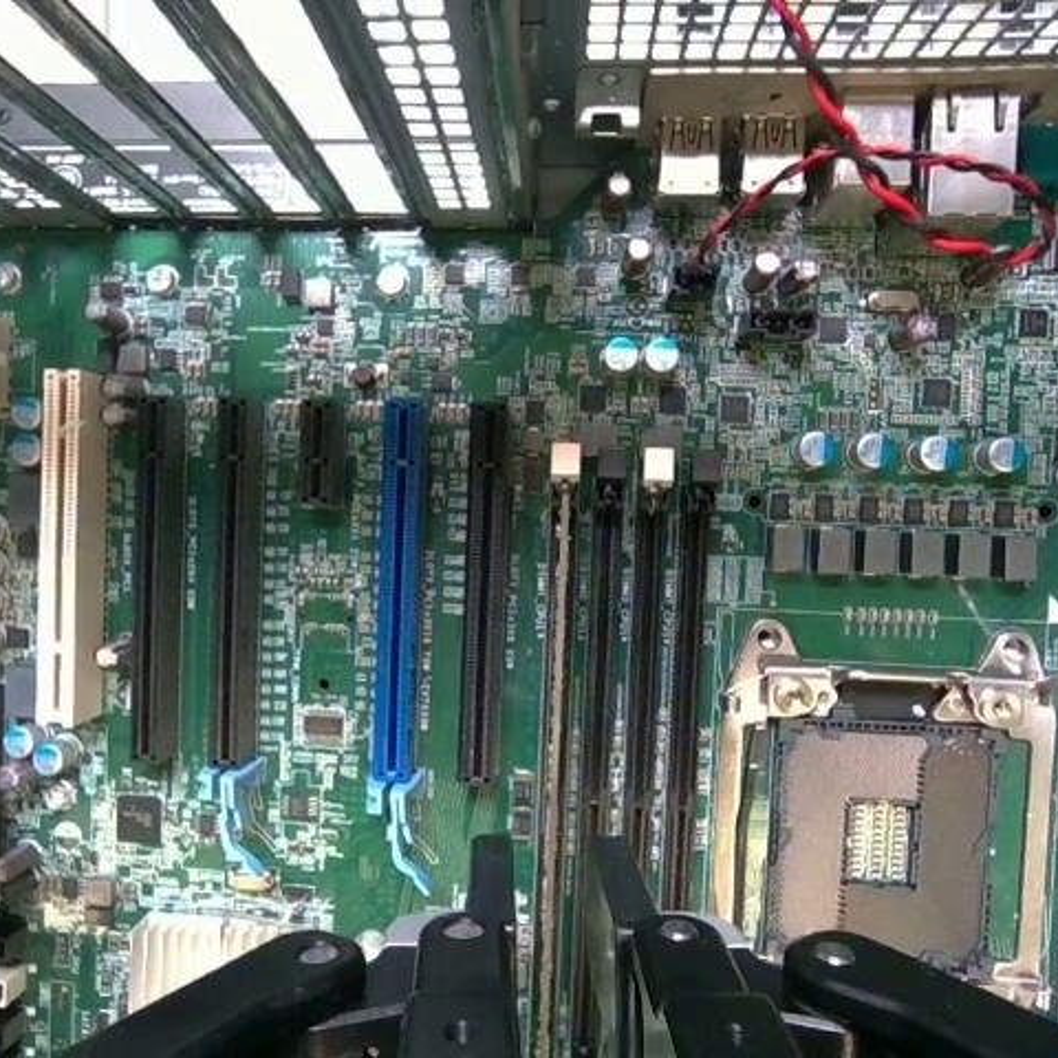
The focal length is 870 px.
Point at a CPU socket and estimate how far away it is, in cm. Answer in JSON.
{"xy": [884, 827], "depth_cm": 20.3}
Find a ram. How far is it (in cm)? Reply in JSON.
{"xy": [554, 662], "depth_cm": 20.9}
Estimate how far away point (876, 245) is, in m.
0.201
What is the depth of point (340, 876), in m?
0.217
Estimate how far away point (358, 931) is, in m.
0.216
